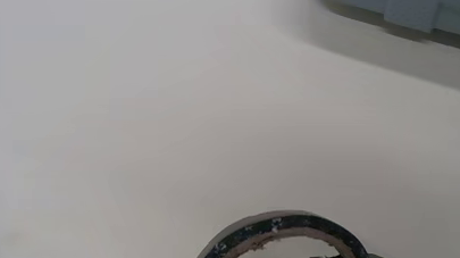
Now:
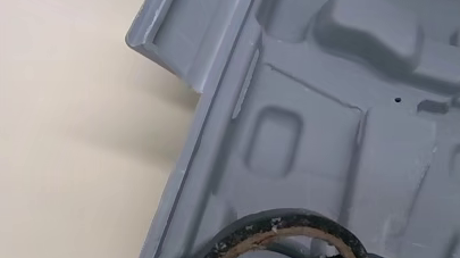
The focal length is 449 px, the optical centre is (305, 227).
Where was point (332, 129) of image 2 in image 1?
out of view
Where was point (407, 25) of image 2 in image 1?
out of view
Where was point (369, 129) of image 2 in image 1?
out of view
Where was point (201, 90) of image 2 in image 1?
out of view
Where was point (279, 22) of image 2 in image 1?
out of view
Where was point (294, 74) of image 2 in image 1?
out of view
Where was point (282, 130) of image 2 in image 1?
out of view
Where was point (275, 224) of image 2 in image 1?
moved
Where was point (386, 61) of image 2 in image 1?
out of view
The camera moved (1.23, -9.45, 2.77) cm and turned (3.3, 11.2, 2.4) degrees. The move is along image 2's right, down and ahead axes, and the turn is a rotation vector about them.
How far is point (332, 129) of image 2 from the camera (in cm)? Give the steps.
Same point in image 1: out of view, so can't triangulate
Depth: about 13.1 cm
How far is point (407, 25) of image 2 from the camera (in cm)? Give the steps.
Same point in image 1: out of view, so can't triangulate
Depth: about 13.6 cm
